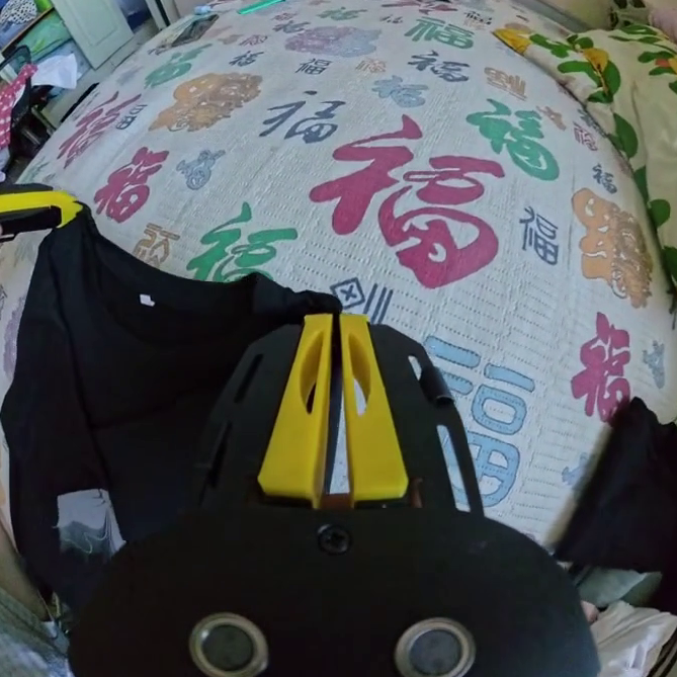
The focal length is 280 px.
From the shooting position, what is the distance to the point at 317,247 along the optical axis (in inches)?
10.42

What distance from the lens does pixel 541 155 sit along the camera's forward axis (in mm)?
290

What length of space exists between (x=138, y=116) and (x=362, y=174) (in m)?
0.44

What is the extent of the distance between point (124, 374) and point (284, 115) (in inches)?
14.75

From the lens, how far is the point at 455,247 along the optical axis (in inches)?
10.32

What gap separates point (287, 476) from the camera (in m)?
0.06

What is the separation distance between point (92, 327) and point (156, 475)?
0.18m

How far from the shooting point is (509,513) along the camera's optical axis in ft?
0.72

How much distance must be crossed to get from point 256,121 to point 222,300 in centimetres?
25.9

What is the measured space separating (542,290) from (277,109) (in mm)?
406

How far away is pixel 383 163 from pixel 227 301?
0.23 m

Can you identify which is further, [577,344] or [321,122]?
[321,122]

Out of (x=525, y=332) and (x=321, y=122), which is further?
(x=321, y=122)

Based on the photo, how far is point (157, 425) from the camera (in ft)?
0.80

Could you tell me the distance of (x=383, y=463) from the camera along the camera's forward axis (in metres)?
0.07

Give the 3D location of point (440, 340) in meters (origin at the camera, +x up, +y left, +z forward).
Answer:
(-0.002, -0.093, 0.248)

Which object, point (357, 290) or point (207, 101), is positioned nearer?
point (357, 290)

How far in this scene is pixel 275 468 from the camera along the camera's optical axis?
0.06 meters

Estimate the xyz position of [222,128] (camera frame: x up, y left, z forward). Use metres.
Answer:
(0.288, 0.162, 0.307)

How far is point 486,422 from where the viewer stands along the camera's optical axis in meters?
0.23

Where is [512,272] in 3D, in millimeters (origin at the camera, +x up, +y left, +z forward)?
(66, -181, 258)
